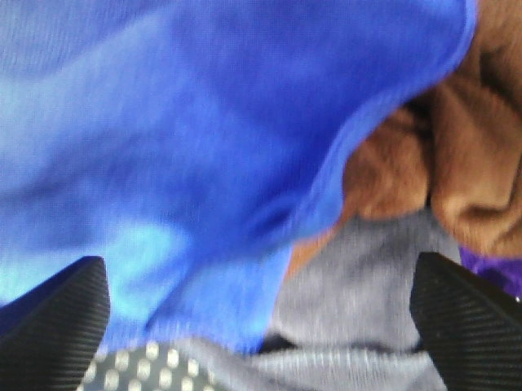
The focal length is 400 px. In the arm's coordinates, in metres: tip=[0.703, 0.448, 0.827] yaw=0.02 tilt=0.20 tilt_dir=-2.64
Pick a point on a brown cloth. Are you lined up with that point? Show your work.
Brown cloth: at (446, 152)
Where the gripper would land: (262, 268)
Offset right in the image ≈ 0.057 m
Offset up in the image ≈ 0.030 m
Image right, in the arm's axes = (cos(yaw), sin(yaw)) = (cos(0.02), sin(0.02)) = (1.000, 0.020)
Image up, in the arm's axes = (-sin(yaw), cos(yaw)) = (-0.020, 1.000)
Move = offset right × image right + offset up × image up = 0.057 × (1.000, 0.020) + 0.030 × (-0.020, 1.000) = (0.056, 0.031) m
Target = tip + move = (0.703, 0.448) + (0.056, 0.031) = (0.759, 0.479) m
Distance to move = √(0.056² + 0.031²) = 0.064 m
Lined up (within 0.02 m)? 0.064 ≥ 0.02, so no
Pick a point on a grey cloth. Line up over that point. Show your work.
Grey cloth: at (341, 309)
Where the gripper would land: (262, 268)
Offset right in the image ≈ 0.027 m
Offset up in the image ≈ -0.032 m
Image right, in the arm's axes = (cos(yaw), sin(yaw)) = (cos(0.02), sin(0.02)) = (1.000, 0.020)
Image up, in the arm's axes = (-sin(yaw), cos(yaw)) = (-0.020, 1.000)
Move = offset right × image right + offset up × image up = 0.027 × (1.000, 0.020) + (-0.032) × (-0.020, 1.000) = (0.028, -0.031) m
Target = tip + move = (0.703, 0.448) + (0.028, -0.031) = (0.731, 0.417) m
Distance to move = √(0.028² + (-0.031)²) = 0.042 m
Lined up to begin with (within 0.02 m)? 0.042 ≥ 0.02, so no
